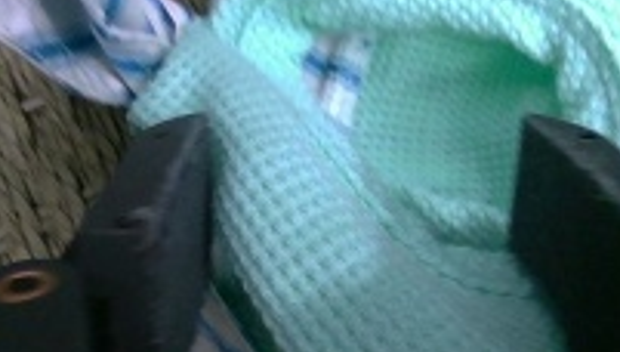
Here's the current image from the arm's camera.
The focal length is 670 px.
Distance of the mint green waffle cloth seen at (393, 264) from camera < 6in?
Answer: yes
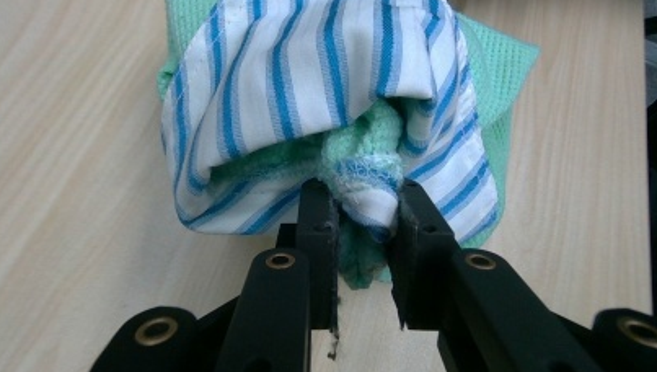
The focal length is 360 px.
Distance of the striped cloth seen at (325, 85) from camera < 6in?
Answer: yes
